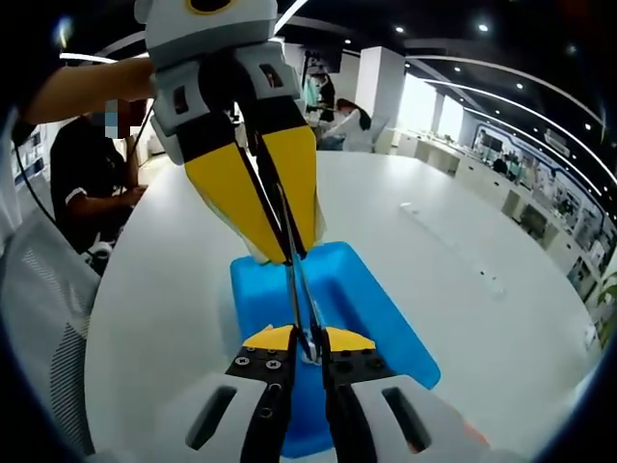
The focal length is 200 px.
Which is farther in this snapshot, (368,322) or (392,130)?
(392,130)

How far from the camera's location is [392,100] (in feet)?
10.881

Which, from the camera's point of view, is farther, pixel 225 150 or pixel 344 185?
pixel 344 185

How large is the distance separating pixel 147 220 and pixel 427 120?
553.3 centimetres

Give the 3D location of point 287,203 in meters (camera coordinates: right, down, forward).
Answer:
(-0.008, -0.011, 0.069)

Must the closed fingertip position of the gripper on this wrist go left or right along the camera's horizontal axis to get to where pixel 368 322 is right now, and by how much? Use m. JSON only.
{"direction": "right", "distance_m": 0.051}

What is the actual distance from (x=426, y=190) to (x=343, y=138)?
1654 millimetres

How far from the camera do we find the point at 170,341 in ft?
0.473

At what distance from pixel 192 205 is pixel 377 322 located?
36.7 cm

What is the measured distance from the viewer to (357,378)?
6.1cm

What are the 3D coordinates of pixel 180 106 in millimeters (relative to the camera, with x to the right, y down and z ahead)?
(-59, -59, 65)

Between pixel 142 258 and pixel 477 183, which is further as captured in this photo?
pixel 477 183

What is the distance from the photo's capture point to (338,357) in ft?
0.247

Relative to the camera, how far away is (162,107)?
0.200 ft

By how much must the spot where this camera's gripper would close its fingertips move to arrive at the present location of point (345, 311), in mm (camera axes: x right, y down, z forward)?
(32, 16, 75)

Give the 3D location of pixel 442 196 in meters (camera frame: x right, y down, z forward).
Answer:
(0.412, -0.126, 0.536)

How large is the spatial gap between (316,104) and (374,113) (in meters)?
2.469

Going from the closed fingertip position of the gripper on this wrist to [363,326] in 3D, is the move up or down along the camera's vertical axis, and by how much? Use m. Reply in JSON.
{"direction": "down", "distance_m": 0.026}

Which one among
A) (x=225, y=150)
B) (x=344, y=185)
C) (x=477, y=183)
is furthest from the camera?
(x=477, y=183)

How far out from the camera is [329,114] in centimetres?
210.3

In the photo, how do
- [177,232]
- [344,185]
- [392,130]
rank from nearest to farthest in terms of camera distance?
[177,232] → [344,185] → [392,130]

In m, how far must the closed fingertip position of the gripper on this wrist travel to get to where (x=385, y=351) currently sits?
0.081

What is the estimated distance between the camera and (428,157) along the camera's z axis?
257.8 centimetres

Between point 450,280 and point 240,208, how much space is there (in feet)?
1.011

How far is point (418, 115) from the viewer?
146.07 inches

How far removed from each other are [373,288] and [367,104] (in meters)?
4.320

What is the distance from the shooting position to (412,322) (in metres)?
0.193
